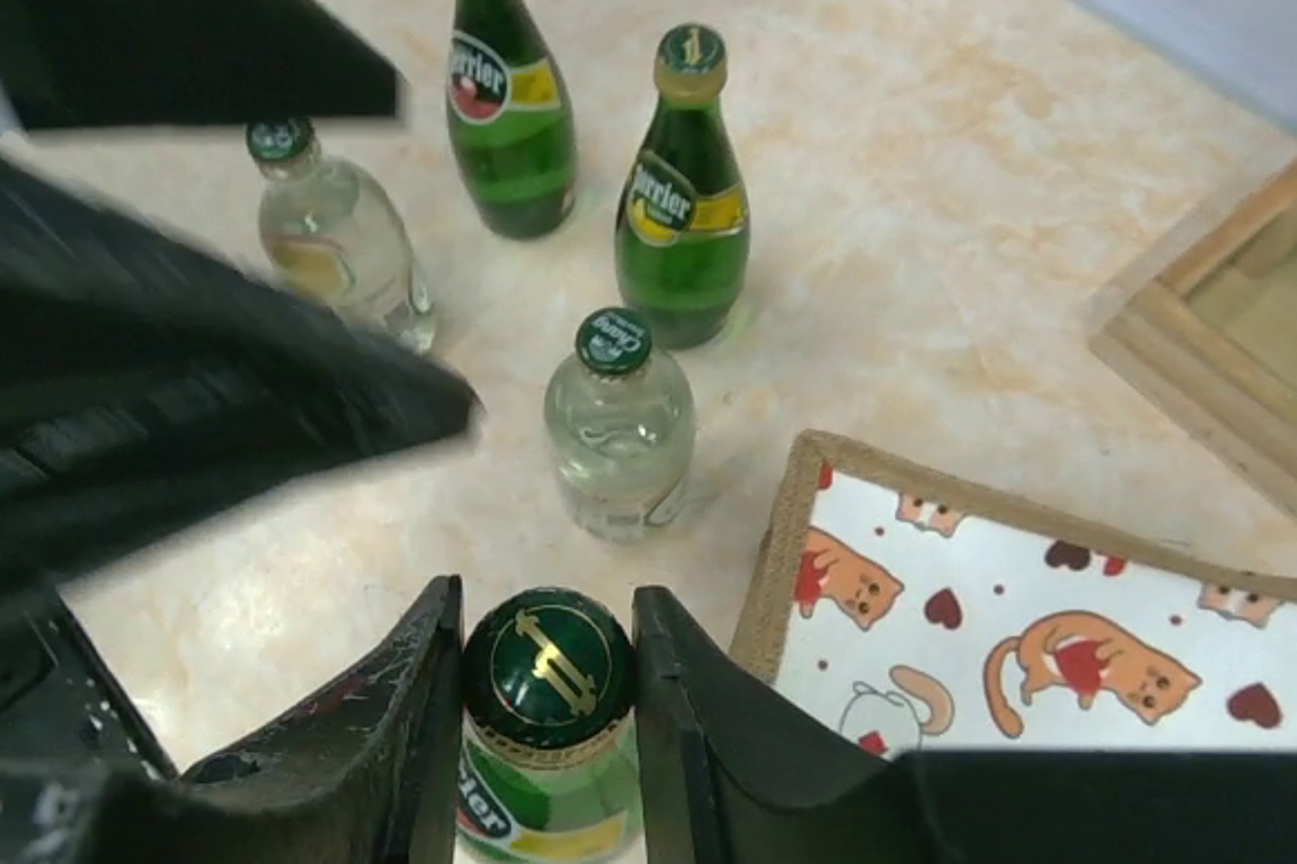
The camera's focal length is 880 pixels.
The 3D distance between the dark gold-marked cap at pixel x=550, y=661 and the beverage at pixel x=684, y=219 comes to 29.0cm.
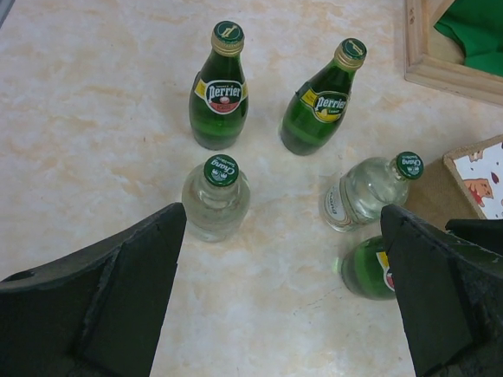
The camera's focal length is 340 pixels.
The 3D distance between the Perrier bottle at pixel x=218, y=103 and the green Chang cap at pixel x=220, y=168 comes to 10.9cm.
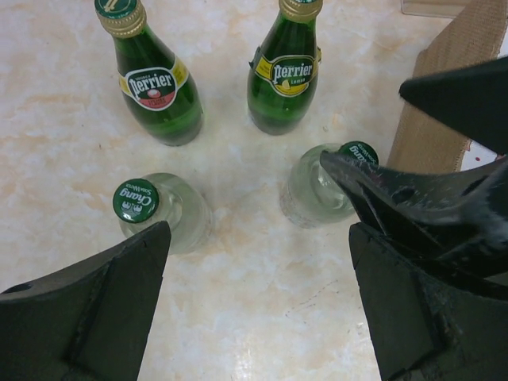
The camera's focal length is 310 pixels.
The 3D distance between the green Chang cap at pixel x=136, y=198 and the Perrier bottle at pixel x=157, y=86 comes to 10.7cm.
